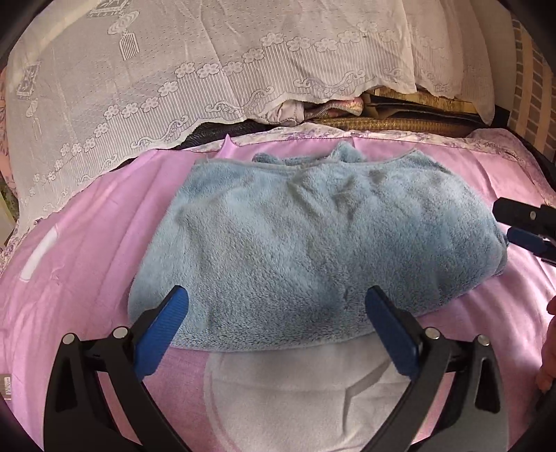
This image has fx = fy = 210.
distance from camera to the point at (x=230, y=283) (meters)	0.150
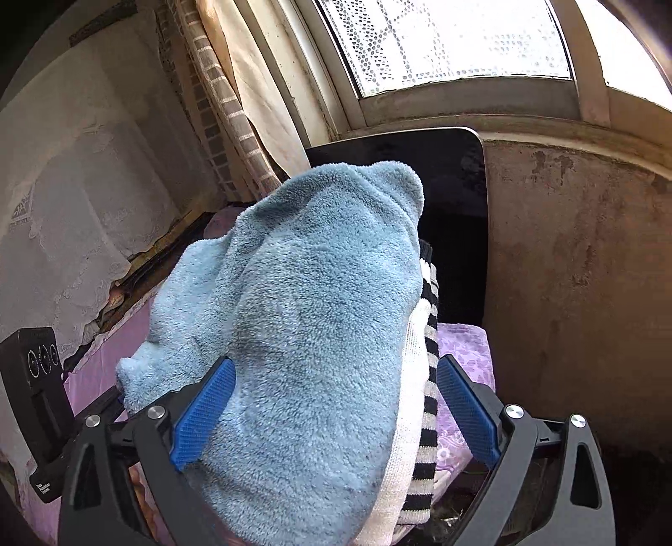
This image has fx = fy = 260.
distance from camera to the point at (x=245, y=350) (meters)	0.114
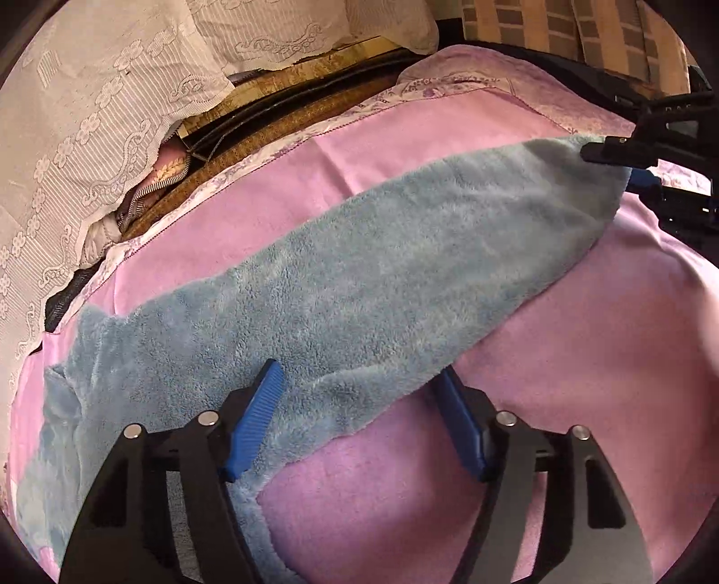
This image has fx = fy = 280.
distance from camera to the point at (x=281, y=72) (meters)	0.320
